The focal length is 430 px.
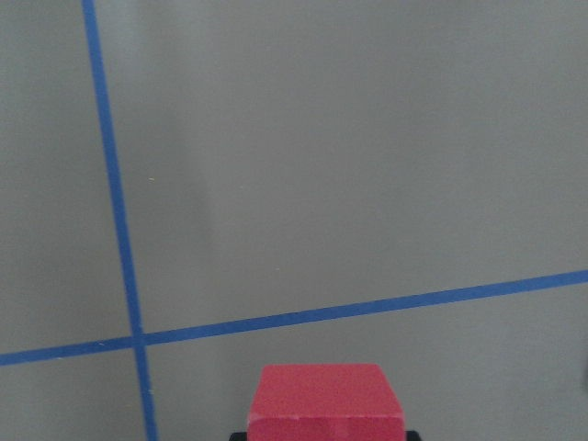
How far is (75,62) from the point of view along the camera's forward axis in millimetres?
339

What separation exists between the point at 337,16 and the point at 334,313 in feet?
0.779

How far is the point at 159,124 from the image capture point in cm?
34.2

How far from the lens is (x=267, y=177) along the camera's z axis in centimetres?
34.4

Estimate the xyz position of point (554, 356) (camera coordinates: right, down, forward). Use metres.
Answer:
(0.215, 0.111, 0.351)

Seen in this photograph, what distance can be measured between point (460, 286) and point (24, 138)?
0.373 m

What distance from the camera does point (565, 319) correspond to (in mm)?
349

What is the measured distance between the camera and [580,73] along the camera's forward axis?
1.105 feet

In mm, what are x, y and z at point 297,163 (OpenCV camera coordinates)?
(3, -48, 343)

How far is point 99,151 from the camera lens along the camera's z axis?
0.343 m

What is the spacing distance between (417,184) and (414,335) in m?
0.124

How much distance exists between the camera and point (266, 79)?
0.339 m

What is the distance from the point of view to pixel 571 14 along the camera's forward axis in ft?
1.095

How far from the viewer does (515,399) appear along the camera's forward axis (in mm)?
353

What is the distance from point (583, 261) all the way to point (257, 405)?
1.066 feet

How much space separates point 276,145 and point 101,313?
19.9cm

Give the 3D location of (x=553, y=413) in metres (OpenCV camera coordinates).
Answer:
(0.217, 0.160, 0.354)

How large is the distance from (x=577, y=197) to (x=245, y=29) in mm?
297
